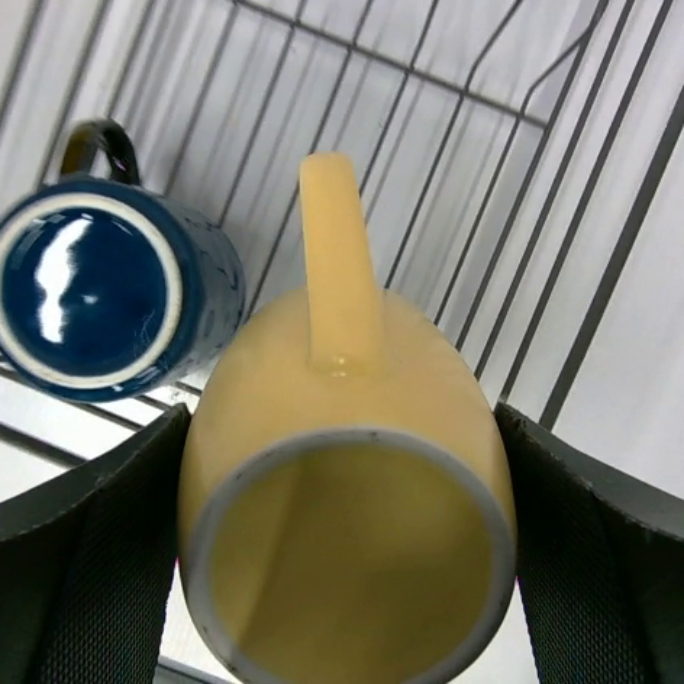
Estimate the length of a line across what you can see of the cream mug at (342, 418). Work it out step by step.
True size ≈ 6.1 cm
Edges: (193, 418), (493, 418)
Apparent size = 493 - 193 = 300 px
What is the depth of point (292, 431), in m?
0.091
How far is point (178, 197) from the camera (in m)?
0.304
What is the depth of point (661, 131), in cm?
30.4
